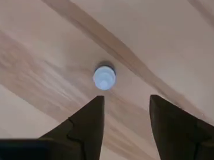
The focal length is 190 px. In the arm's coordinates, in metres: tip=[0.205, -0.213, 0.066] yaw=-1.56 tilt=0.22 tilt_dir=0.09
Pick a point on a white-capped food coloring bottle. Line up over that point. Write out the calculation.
White-capped food coloring bottle: pixel (104, 78)
Spot straight below the gripper: (123, 81)
Gap right in the image ~ -0.017 m
Gap up in the image ~ 0.009 m
Image right, in the arm's axes = (cos(yaw), sin(yaw)) = (cos(-1.56), sin(-1.56)) = (0.011, -1.000)
Image up, in the arm's axes = (-sin(yaw), cos(yaw)) = (1.000, 0.011)
Move = gap right * image right + gap up * image up = -0.017 * (0.011, -1.000) + 0.009 * (1.000, 0.011) = (0.009, 0.017) m
Goal = tip + move = (0.205, -0.213) + (0.009, 0.017) = (0.214, -0.196) m
Length of the move = sqrt(0.009**2 + 0.017**2) = 0.019 m
Lined up before the move (within 0.02 m)? 0.019 < 0.02, so yes
